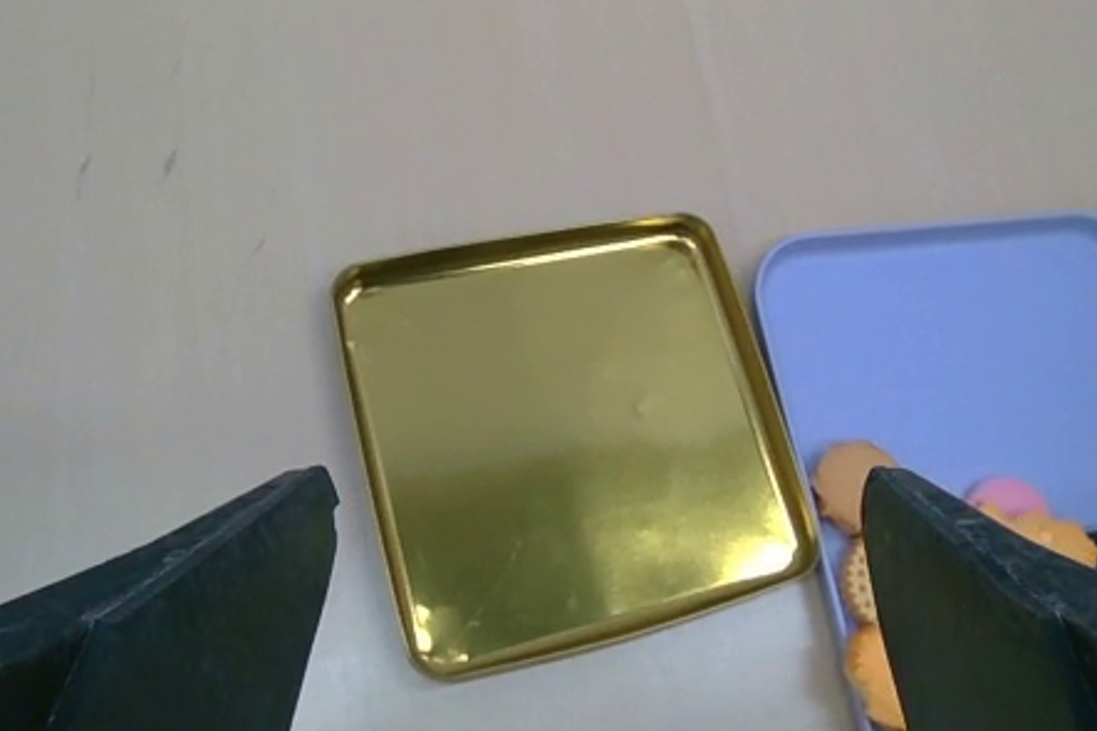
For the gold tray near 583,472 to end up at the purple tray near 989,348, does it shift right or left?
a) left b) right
b)
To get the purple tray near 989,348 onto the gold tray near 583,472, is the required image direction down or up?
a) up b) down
b)
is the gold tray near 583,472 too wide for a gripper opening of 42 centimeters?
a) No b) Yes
a)
